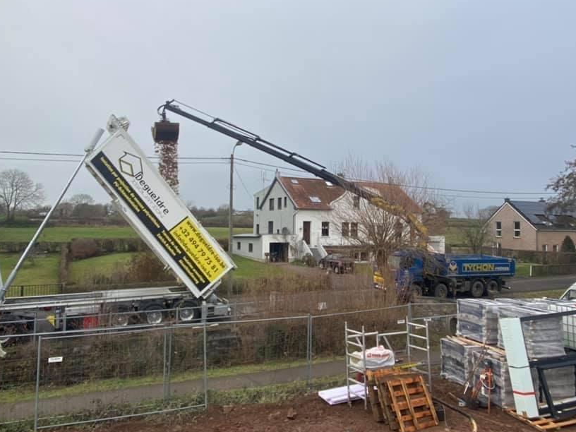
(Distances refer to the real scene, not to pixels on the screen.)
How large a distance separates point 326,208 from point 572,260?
22.2m

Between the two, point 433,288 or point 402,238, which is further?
point 433,288

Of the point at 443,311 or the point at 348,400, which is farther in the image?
the point at 443,311

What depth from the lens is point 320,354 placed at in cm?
1157

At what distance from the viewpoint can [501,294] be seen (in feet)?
77.8

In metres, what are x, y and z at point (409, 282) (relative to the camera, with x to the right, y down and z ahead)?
(4.48, 2.44, 16.20)

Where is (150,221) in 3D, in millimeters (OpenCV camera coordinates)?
(-4088, 156, 12954)

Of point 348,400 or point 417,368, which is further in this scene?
point 417,368

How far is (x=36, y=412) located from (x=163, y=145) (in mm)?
15463

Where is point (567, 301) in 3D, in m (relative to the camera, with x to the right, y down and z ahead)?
(6.85, 2.09, 10.75)

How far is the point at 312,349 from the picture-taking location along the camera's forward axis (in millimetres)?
11402

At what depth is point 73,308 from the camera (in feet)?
42.2

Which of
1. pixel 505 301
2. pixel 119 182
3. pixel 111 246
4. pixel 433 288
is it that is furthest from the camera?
pixel 111 246

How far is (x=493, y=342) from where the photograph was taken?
863 centimetres

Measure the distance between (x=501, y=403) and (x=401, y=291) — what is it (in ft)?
23.0

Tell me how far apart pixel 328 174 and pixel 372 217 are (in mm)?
5254

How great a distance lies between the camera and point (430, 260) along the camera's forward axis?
21.0 meters

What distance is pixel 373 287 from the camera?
13885 millimetres

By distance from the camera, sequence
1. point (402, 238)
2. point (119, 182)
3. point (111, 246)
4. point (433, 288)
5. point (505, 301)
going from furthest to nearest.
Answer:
point (111, 246), point (433, 288), point (402, 238), point (119, 182), point (505, 301)

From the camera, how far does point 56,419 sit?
23.7 feet

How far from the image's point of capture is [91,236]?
1522 inches

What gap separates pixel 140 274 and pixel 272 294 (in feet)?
36.8

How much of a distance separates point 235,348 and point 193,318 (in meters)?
3.56
